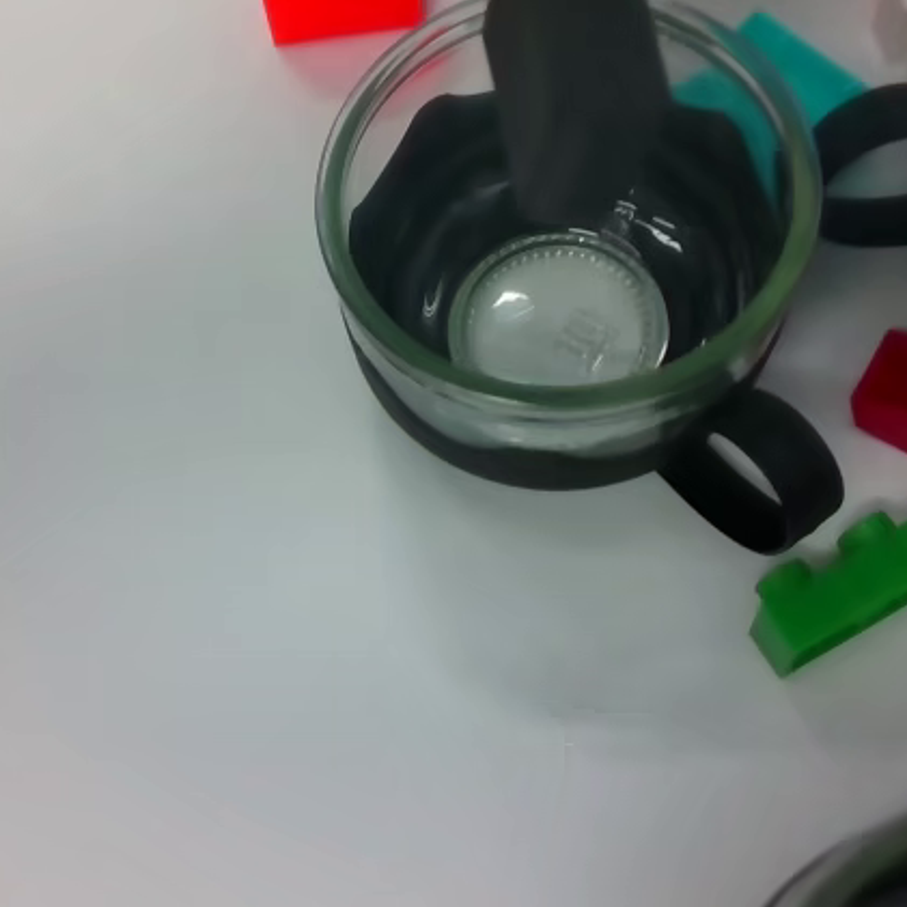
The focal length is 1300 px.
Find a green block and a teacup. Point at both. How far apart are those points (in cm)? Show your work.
Green block: pixel (858, 589), depth ≈ 20.7 cm
Teacup: pixel (567, 311), depth ≈ 24.3 cm
Difference in the image plane ≈ 6.3 cm
Depth difference = 24.3 - 20.7 = 3.6 cm
Distance = √(difference in the image plane² + depth difference²) = √(6.3² + 3.6²) = 7.3 cm
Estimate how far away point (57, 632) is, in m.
0.231
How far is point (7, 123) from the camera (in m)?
0.274
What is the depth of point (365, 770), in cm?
21.6
